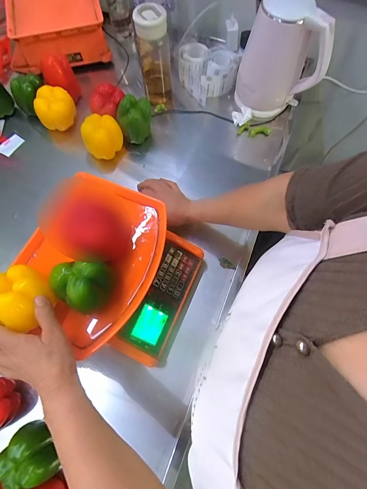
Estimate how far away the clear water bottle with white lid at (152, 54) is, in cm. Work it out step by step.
Opposite edges: (147, 2), (155, 107)
Real span ≈ 25.5 cm
Apparent span = √((155 - 147)² + (107 - 2)²) = 105 px
Focal length ≈ 270 px
Distance from the camera = focal length · real span / apparent span = 270 · 25.5 / 105 = 65.6 cm
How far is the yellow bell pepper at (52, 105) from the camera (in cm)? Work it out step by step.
Opposite edges: (54, 86), (54, 131)
Real span ≈ 11.1 cm
Apparent span = 131 - 86 = 45 px
Distance from the camera = focal length · real span / apparent span = 270 · 11.1 / 45 = 66.6 cm
